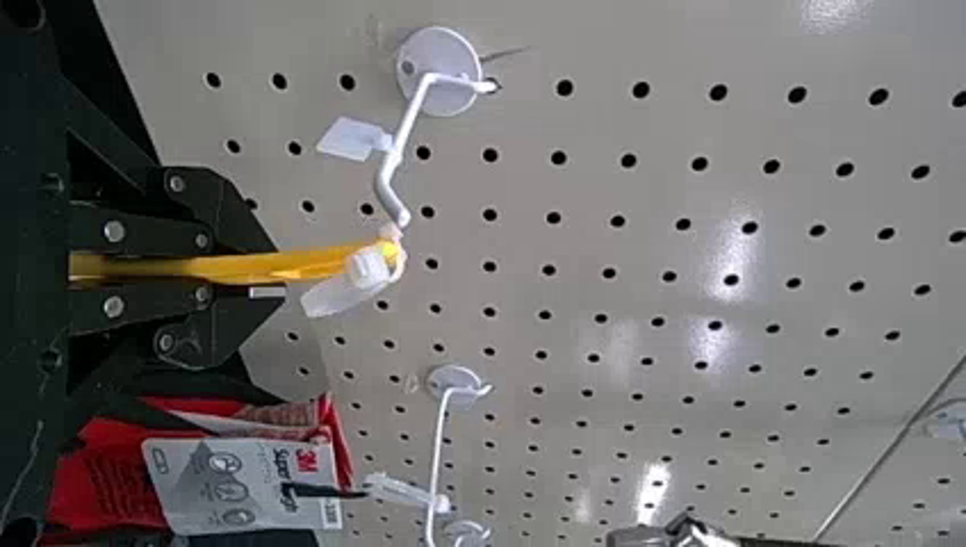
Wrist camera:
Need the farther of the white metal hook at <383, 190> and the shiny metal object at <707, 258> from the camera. The shiny metal object
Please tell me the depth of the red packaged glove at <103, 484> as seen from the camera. Approximately 9.6 inches
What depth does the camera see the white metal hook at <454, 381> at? Approximately 11.5 inches
